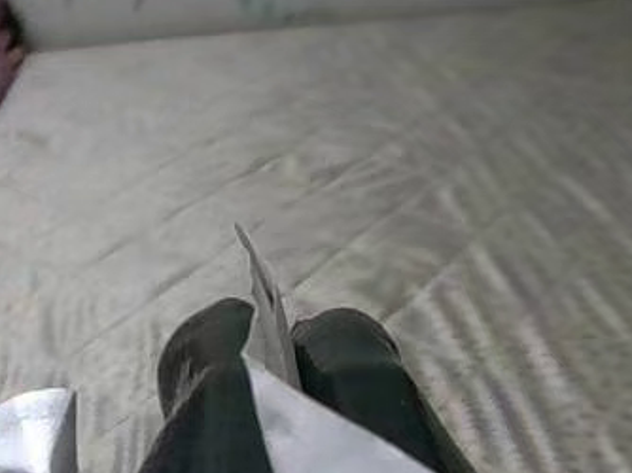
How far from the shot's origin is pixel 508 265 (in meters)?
0.766

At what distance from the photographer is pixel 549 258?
77.9cm

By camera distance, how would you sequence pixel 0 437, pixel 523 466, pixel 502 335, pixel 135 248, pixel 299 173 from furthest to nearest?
pixel 299 173 > pixel 135 248 > pixel 502 335 > pixel 523 466 > pixel 0 437

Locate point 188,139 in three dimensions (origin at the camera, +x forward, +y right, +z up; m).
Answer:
(1.010, -0.168, 0.126)

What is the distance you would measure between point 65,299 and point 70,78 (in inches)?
23.16

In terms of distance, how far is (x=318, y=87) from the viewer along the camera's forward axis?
1.152 meters

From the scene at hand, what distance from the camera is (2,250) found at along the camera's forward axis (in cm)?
79.3

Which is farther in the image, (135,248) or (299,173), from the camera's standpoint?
(299,173)

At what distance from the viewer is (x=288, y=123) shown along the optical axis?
104.4 cm

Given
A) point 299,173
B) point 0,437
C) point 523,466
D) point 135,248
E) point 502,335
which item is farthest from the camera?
point 299,173

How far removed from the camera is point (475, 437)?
0.576 meters

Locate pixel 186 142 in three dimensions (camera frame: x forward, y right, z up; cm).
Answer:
(99.9, -16.9, 12.0)

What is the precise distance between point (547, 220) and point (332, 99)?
0.390 meters

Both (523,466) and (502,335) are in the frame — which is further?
(502,335)

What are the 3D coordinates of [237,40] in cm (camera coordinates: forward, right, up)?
(132.8, -13.6, 32.8)

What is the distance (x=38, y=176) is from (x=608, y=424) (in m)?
0.686

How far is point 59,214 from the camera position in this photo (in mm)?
851

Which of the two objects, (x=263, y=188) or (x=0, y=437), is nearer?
(x=0, y=437)

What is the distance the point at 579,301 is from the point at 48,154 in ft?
2.153

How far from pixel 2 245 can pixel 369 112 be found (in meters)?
0.516

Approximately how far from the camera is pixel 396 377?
0.294 feet

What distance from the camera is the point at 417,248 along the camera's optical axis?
0.791 metres

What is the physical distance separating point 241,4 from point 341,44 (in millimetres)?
206
